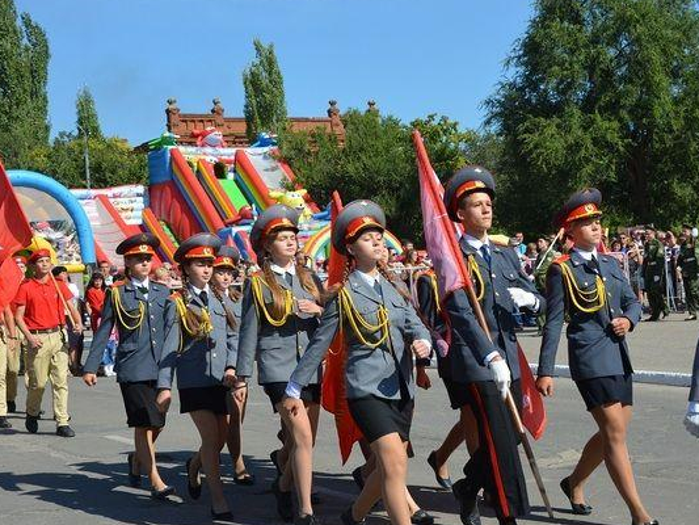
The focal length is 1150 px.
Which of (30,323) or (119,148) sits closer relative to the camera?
(30,323)

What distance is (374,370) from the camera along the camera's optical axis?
6.32 meters

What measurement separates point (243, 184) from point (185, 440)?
31.5 m

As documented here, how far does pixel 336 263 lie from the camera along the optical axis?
8027 millimetres

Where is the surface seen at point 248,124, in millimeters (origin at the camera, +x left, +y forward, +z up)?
(6503, 74523, 8929)

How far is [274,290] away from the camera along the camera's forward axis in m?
7.57

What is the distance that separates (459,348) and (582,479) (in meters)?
1.34

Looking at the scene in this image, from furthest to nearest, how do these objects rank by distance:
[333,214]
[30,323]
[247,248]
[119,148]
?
[119,148] → [247,248] → [30,323] → [333,214]

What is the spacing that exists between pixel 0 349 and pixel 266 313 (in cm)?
726

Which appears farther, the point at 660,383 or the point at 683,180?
the point at 683,180

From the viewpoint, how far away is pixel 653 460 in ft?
29.0

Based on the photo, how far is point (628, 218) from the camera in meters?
41.1

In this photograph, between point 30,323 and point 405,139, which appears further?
point 405,139

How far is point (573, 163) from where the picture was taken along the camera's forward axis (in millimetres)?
38516

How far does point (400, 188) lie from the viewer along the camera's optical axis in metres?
50.0

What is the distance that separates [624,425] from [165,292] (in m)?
4.14

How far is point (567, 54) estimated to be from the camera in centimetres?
3881

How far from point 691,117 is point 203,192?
17363mm

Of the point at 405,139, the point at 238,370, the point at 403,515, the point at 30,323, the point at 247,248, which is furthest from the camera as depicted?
the point at 405,139

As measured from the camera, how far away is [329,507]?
808 centimetres

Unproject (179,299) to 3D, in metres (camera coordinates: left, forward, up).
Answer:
(1.25, 8.52, -0.27)

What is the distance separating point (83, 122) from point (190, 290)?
66.8m

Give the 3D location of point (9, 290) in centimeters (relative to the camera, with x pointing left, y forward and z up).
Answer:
(397, 1373, -33)
